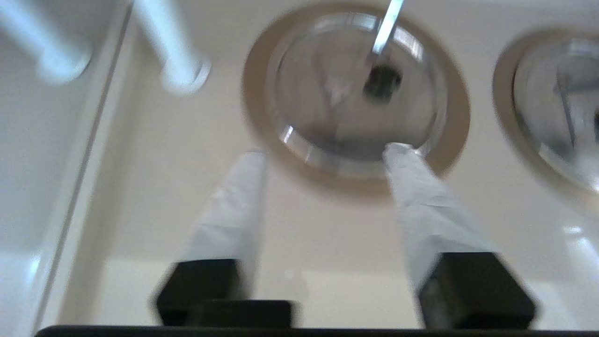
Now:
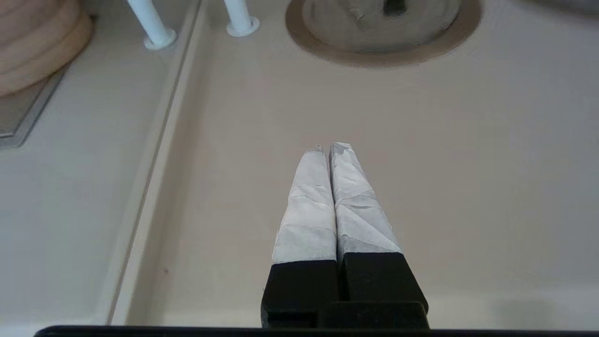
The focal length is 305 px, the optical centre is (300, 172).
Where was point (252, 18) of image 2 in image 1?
[199, 67]
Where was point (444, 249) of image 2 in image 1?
out of view
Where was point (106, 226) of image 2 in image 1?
out of view
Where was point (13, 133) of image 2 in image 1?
out of view
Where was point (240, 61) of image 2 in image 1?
[177, 143]
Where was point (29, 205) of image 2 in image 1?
out of view
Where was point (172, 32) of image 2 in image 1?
[86, 58]
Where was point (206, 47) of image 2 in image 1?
[133, 102]
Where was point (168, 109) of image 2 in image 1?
[70, 212]
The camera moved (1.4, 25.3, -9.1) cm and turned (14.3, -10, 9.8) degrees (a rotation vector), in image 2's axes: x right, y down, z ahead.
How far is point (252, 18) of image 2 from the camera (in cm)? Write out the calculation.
In image 1: (199, 67)
Lens distortion: small
With the camera's turn undone = (199, 67) rotated by (-14.3, 10, -9.8) degrees = (250, 162)
Parallax in y = 162 - 18 = 144 px
Pixels from centre = 162 - 172 = -10 px
Depth = (focal length × move down - pixels from centre × move ahead) / parallax = (305 × 25.3 - (-10) × (-9.1)) / 144 = (7716.5 - 91) / 144 = 7625.5 / 144 = 53.0 cm
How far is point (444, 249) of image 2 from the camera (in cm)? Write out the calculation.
In image 1: out of view, so can't triangulate
Depth by eye ≈ 28.1 cm
